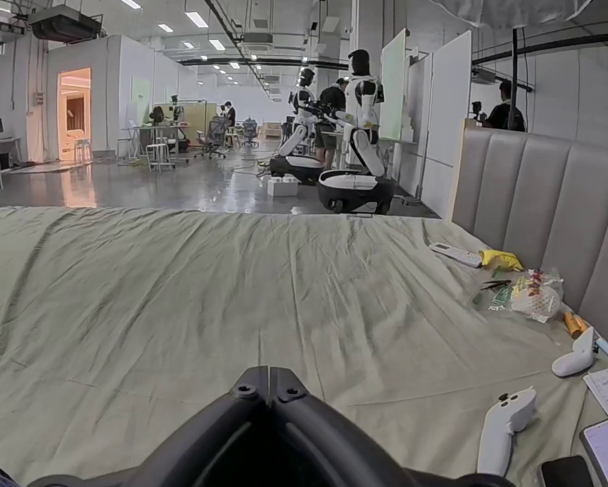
(1) What's the depth of pixel (231, 46) in this frame? A rough figure will do.
Solution: 21 feet
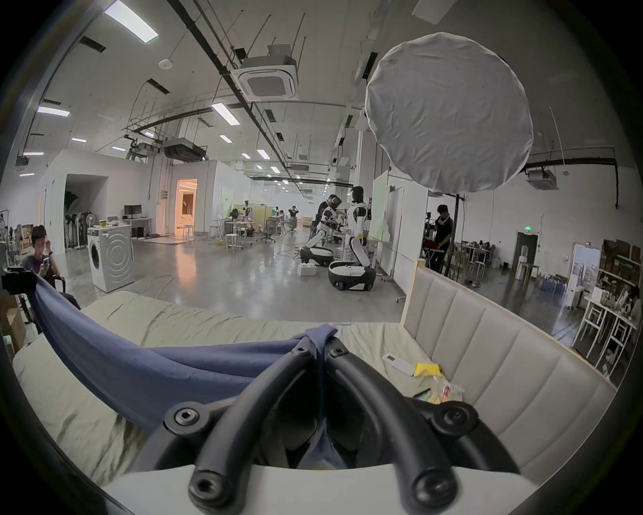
(2) What's the depth of pixel (263, 186) in this frame? A rough figure will do.
Solution: 18 feet
